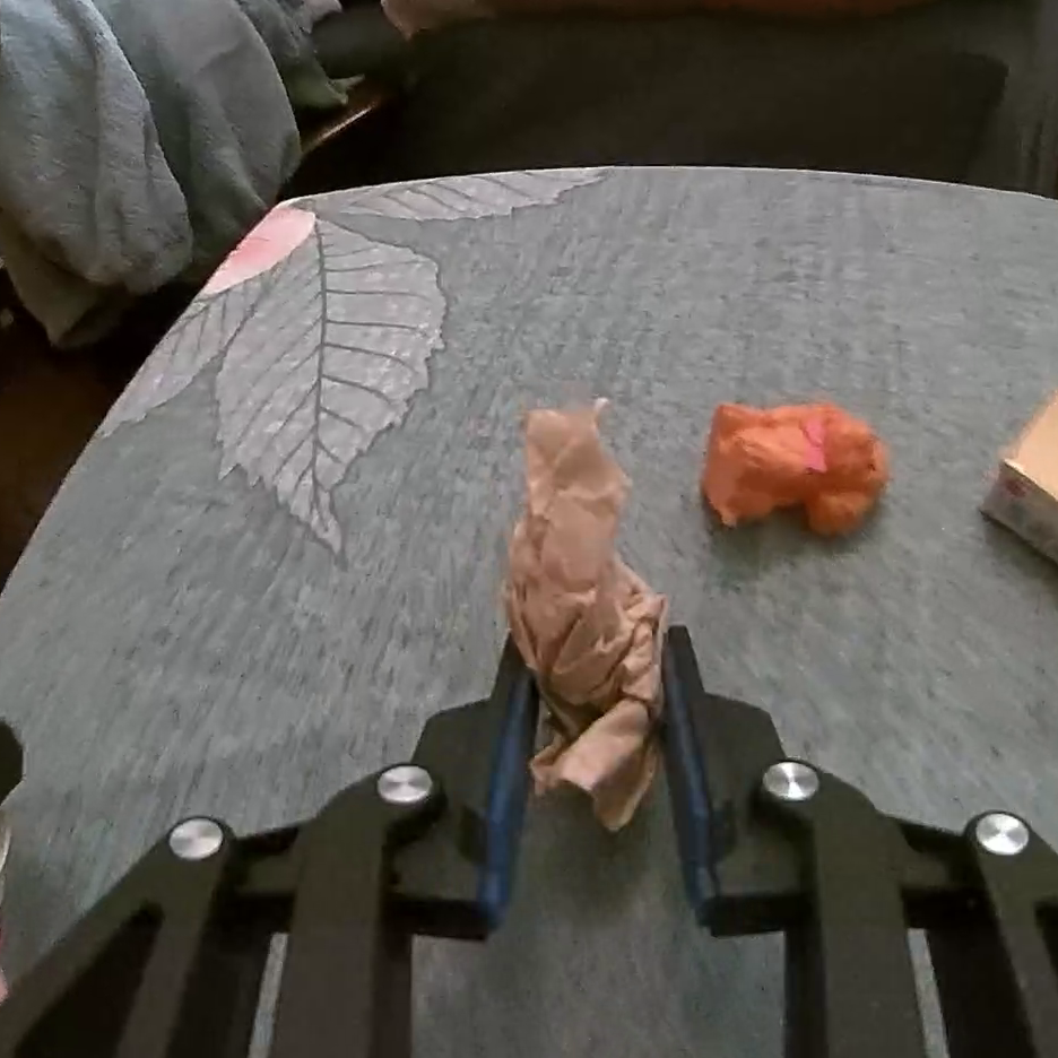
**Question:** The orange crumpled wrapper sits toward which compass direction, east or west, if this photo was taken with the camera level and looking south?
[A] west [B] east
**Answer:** A

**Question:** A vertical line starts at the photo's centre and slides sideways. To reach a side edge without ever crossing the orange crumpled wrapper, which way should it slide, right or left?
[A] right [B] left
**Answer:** B

